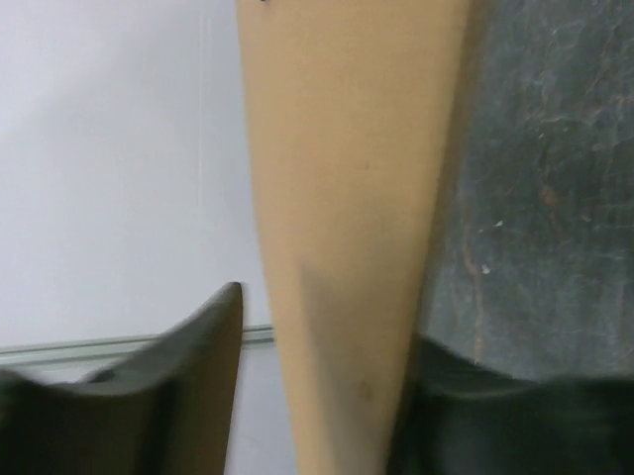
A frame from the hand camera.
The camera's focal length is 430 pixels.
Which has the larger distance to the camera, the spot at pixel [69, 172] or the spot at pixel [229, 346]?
the spot at pixel [69, 172]
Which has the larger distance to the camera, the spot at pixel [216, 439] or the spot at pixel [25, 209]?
the spot at pixel [25, 209]
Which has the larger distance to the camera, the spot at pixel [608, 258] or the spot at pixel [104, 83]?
the spot at pixel [104, 83]
